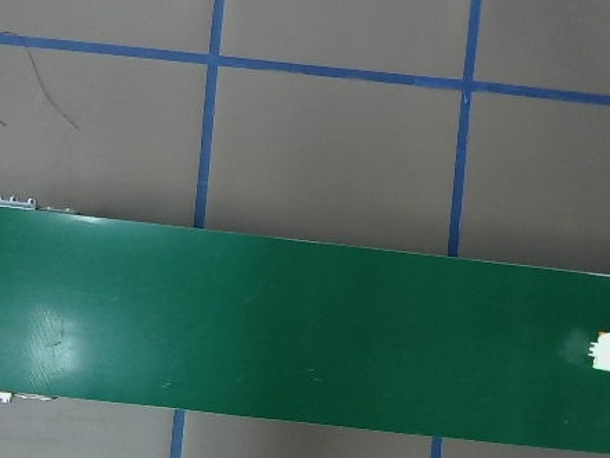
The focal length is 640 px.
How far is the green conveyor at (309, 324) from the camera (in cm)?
52.8
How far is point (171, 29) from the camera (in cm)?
61.2
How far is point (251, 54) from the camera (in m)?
0.613
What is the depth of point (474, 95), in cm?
61.7
